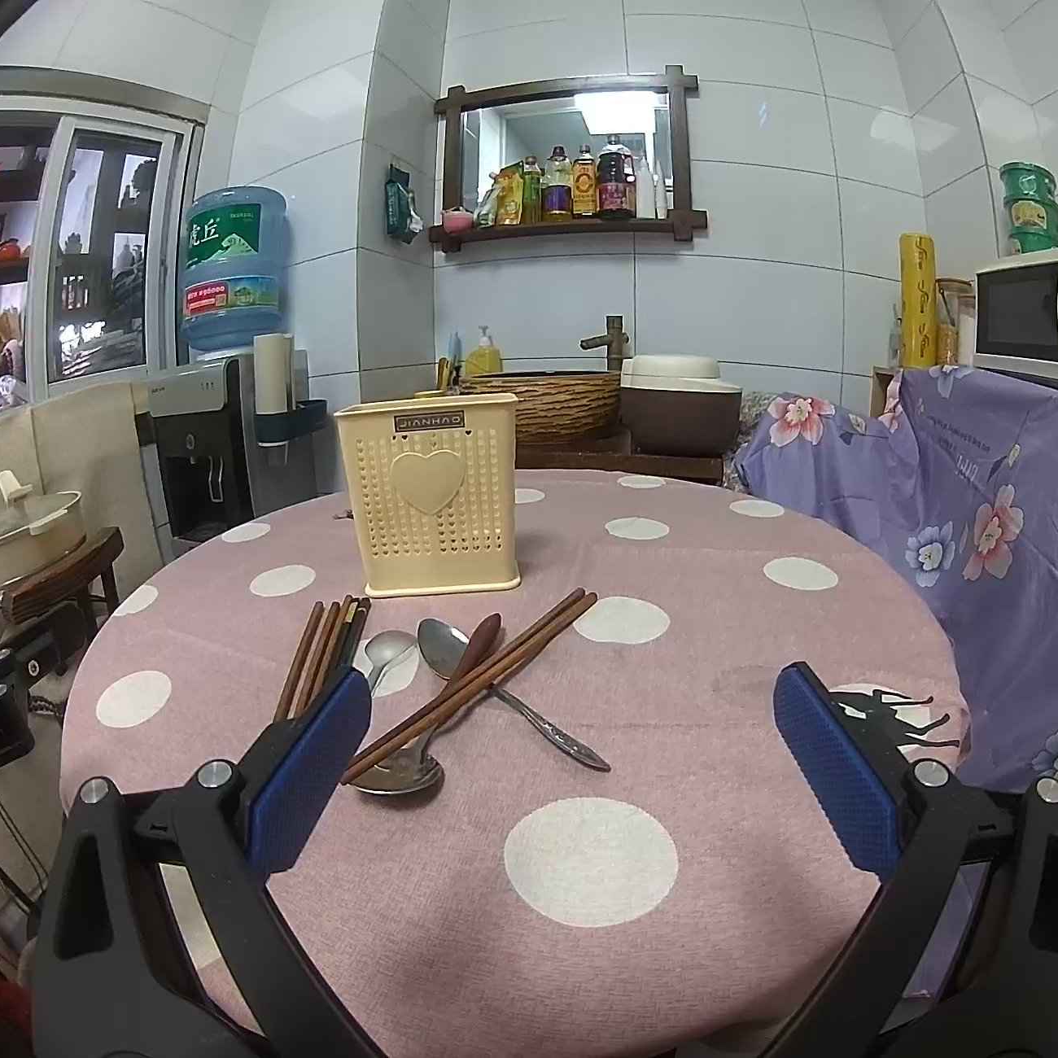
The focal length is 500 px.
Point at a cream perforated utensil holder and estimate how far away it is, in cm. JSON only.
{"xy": [427, 465], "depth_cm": 36.6}
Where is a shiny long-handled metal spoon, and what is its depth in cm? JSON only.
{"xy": [440, 640], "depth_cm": 31.2}
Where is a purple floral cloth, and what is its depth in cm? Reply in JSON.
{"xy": [929, 487], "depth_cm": 83.9}
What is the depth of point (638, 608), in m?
0.378
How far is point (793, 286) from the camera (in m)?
1.163
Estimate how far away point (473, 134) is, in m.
1.164
